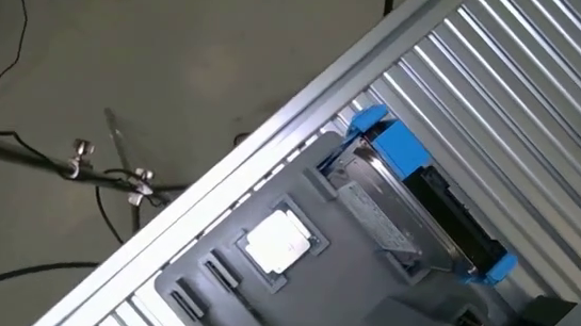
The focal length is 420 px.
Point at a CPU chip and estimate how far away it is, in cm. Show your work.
Location: (276, 242)
Edge pixels: (254, 261), (301, 223)
Span in pixels = √((301 − 254)² + (261 − 223)²) = 60 px
True span ≈ 5.0 cm
Depth = focal length × true span / span in pixels = 420 × 5.0 / 60 = 35.0 cm
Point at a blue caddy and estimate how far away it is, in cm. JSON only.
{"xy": [421, 195], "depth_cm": 21.8}
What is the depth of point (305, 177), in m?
0.366
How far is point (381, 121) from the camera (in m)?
0.223
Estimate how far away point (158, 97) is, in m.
1.249
